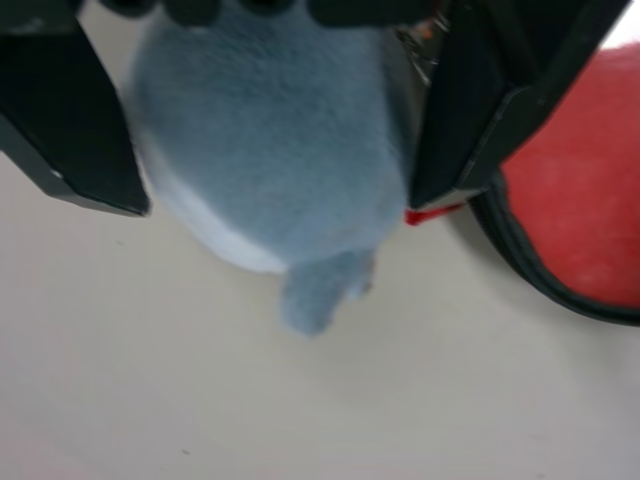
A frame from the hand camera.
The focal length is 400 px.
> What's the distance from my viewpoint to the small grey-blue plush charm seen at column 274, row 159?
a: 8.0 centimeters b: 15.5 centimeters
a
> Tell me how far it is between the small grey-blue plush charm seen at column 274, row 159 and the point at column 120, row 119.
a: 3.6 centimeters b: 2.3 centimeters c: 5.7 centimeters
a
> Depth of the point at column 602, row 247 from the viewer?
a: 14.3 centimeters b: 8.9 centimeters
a
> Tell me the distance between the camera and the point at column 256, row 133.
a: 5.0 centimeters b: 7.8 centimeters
b
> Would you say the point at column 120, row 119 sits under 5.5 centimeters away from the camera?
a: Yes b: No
b
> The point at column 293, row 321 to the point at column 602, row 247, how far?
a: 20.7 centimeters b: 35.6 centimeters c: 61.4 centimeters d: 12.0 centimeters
d
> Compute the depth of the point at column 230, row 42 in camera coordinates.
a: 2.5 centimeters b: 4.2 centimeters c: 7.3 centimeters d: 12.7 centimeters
c
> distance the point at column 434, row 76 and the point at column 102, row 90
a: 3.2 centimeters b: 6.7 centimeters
b
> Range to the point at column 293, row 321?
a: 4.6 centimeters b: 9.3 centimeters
b
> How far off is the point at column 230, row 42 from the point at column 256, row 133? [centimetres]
1.7 centimeters
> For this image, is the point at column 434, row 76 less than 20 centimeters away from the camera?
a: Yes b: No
a
